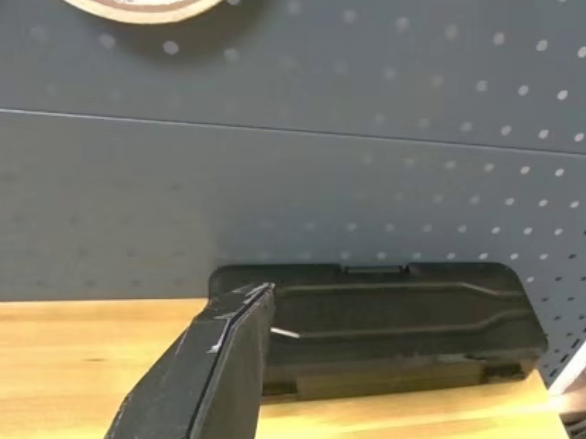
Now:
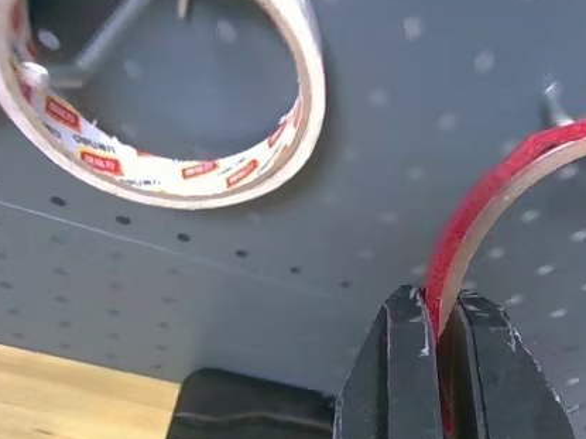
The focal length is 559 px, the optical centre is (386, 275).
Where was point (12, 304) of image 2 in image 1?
[28, 243]
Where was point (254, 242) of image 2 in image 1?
[238, 87]
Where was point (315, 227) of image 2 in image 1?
[289, 52]
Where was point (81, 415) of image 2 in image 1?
[124, 340]
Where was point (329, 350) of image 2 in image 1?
[337, 205]
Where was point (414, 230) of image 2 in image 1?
[378, 28]
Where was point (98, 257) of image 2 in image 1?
[98, 154]
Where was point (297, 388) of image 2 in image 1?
[318, 262]
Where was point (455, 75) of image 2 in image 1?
out of view
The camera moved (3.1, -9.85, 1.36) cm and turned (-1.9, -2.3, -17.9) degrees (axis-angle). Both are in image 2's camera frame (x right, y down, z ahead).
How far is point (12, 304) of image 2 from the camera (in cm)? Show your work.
Match in image 1: (28, 243)
Lens distortion: small
With the camera's turn undone = (28, 243) rotated by (1.9, 2.3, 17.9) degrees = (86, 122)
Parallax in y = 122 - 304 = -182 px
Pixels from centre = 122 - 275 = -153 px
Depth = (focal length · move down - pixels from centre · move ahead) / parallax = (559 · (-9.85) - (-153) · 1.36) / (-182) = (-5506.15 - (-208.08)) / (-182) = -5298.07 / (-182) = 29.1 cm
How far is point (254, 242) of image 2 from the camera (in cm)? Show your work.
Match in image 1: (238, 87)
Lens distortion: small
With the camera's turn undone = (238, 87) rotated by (1.9, 2.3, 17.9) degrees = (328, 35)
Parallax in y = 35 - 242 = -207 px
Pixels from centre = 35 - 275 = -240 px
Depth = (focal length · move down - pixels from centre · move ahead) / parallax = (559 · (-9.85) - (-240) · 1.36) / (-207) = (-5506.15 - (-326.4)) / (-207) = -5179.75 / (-207) = 25.0 cm
